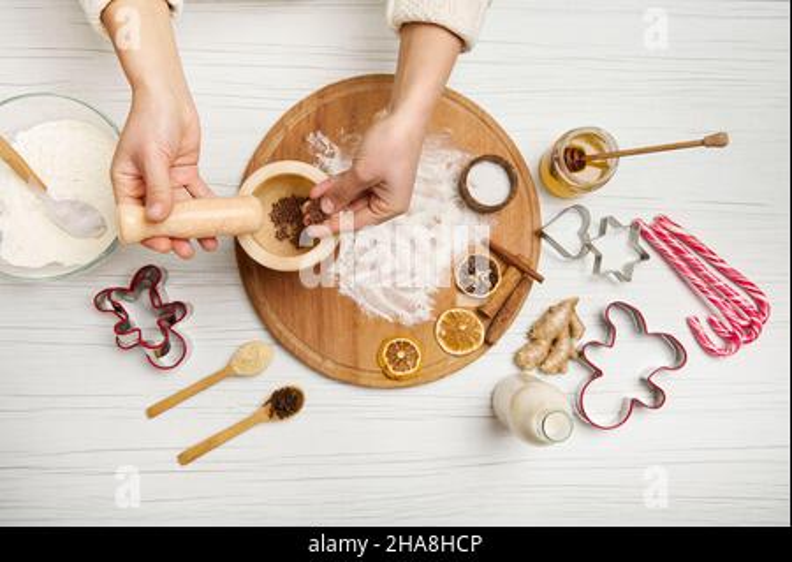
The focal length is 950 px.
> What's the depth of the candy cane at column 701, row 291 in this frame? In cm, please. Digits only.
94.4
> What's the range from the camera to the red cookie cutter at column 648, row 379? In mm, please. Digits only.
933
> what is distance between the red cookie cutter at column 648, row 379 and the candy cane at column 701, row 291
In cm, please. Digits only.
10.3
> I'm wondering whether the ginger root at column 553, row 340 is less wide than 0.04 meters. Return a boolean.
False
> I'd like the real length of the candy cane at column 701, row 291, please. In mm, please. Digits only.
160
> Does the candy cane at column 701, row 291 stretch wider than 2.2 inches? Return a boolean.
False
